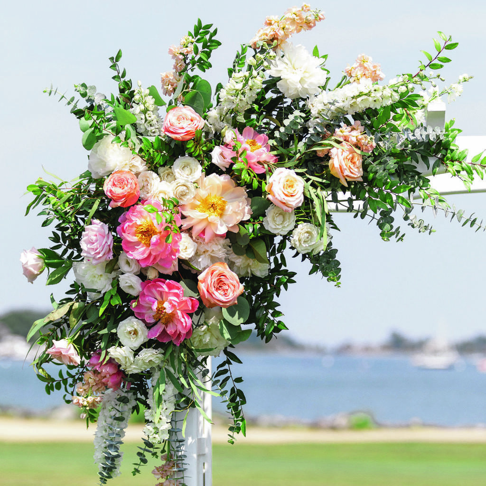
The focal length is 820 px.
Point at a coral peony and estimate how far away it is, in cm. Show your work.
Location: (165, 310)
Opposite edges: (145, 281), (185, 338)
Size in the image = √((185 - 145)² + (338 - 281)²) = 70 px
Physical size ≈ 13.2 cm
Depth = focal length × physical size / size in the image = 820 × 13.2 / 70 = 154.6 cm
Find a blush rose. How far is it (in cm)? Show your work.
Location: (219, 286)
Opposite edges: (205, 269), (234, 303)
Size in the image = √((234 - 205)² + (303 - 269)²) = 45 px
Physical size ≈ 8.4 cm
Depth = focal length × physical size / size in the image = 820 × 8.4 / 45 = 153.1 cm
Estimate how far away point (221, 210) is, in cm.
156.5
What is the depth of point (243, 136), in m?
1.596
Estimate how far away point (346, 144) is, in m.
1.579
